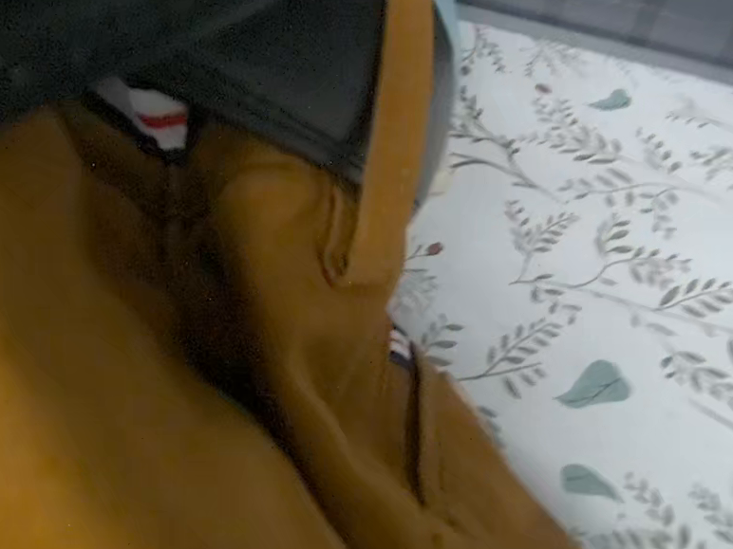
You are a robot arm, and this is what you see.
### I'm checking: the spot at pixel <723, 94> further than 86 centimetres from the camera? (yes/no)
No

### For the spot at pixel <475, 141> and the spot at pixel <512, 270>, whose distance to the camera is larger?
The spot at pixel <475, 141>

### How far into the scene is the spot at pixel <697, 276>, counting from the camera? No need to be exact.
29 centimetres

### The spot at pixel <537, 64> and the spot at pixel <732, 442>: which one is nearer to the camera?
The spot at pixel <732, 442>

